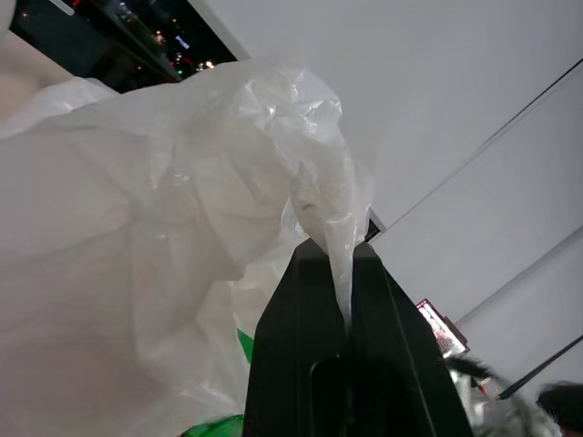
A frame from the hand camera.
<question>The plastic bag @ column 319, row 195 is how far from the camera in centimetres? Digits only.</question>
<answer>7.3</answer>
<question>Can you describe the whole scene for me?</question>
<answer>A black gripper is pinching a translucent whitish plastic bag, with bits of something green visible near the bottom. Behind it are plain pale surfaces, and a dark area at the top left shows small coloured lights. A small bright screen-like rectangle with a red edge is at the lower right.</answer>
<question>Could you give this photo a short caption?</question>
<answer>Gripper holding a plastic bag</answer>
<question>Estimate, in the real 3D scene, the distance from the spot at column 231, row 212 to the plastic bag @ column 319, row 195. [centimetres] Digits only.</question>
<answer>4.0</answer>
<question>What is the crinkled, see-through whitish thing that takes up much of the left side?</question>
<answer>It is a translucent plastic bag.</answer>
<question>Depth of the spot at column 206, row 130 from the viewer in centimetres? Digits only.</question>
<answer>10.5</answer>
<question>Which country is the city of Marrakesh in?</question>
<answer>Marrakesh is in Morocco.</answer>
